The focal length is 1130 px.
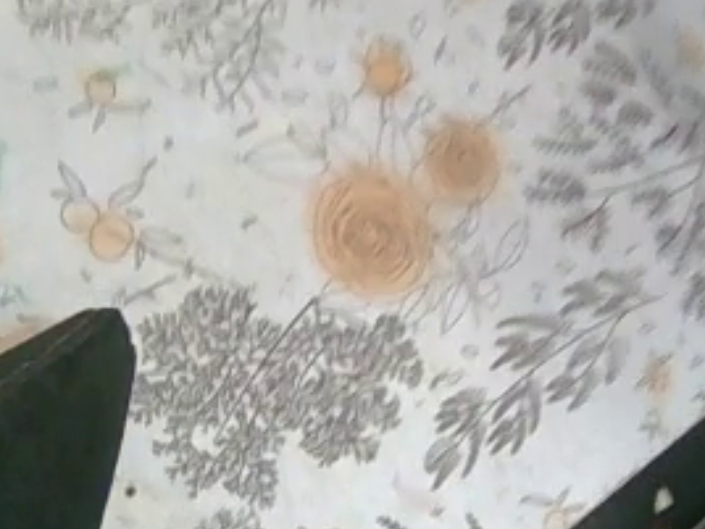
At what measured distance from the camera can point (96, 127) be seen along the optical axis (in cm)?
31.5

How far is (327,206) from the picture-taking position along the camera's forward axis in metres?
0.34

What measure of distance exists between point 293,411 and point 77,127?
3.81 inches

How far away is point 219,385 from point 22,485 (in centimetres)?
19.4

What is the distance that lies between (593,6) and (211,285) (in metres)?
0.18

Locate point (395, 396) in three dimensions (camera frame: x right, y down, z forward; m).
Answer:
(0.014, 0.038, 0.333)

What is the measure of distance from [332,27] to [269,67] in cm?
2.7

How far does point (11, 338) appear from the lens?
0.964 ft

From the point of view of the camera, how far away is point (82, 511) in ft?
0.45

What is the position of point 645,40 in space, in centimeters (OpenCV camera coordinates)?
(11.0, -8.3, 40.9)

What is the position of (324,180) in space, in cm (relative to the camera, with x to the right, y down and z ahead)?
(-0.7, -2.5, 34.0)

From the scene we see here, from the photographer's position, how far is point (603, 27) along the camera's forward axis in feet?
1.32

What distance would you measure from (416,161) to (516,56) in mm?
59

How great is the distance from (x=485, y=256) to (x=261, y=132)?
80 millimetres

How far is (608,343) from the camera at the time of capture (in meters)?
0.37

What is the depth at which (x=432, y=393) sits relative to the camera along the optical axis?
1.108 feet

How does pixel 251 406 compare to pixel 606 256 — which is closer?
pixel 251 406

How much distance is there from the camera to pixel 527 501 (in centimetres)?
34.2

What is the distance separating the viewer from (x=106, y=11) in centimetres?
32.5

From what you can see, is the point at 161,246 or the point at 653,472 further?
the point at 653,472

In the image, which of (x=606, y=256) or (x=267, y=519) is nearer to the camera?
(x=267, y=519)
